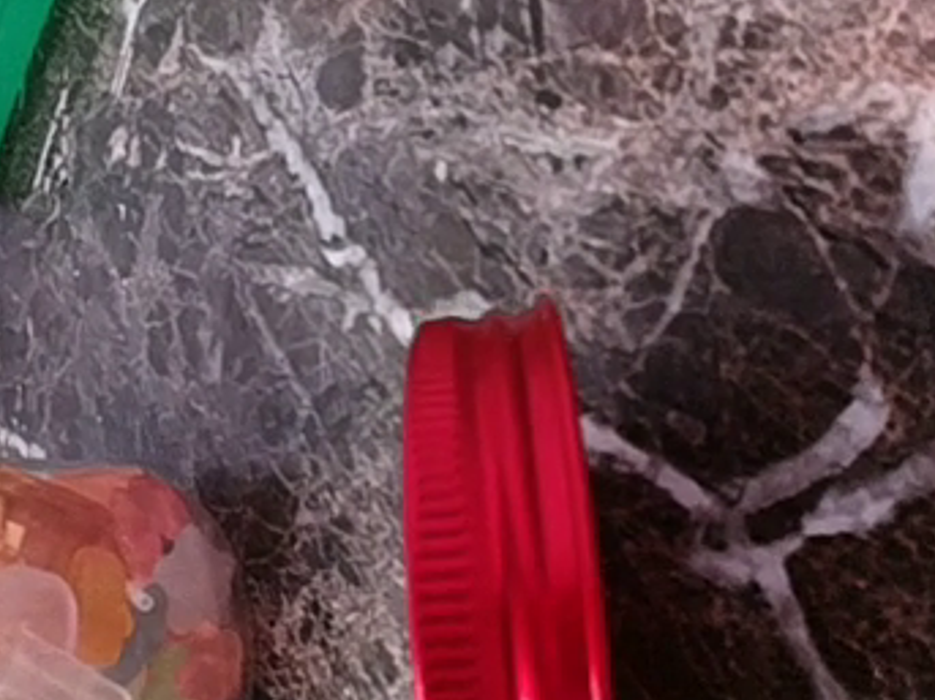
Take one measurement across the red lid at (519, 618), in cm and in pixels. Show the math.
True size ≈ 1.6 cm
Opposite edges: (413, 629), (603, 611)
Size in pixels = √((603 - 413)² + (629 - 611)²) = 191 px
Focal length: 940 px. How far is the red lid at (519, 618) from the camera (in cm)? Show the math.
Depth = focal length × true size / size in pixels = 940 × 1.6 / 191 = 7.9 cm
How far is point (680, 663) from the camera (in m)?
0.107
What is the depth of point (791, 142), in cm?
10.6
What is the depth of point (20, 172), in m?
0.316
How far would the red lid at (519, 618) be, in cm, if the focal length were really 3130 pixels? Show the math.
Depth = focal length × true size / size in pixels = 3130 × 1.6 / 191 = 26.2 cm
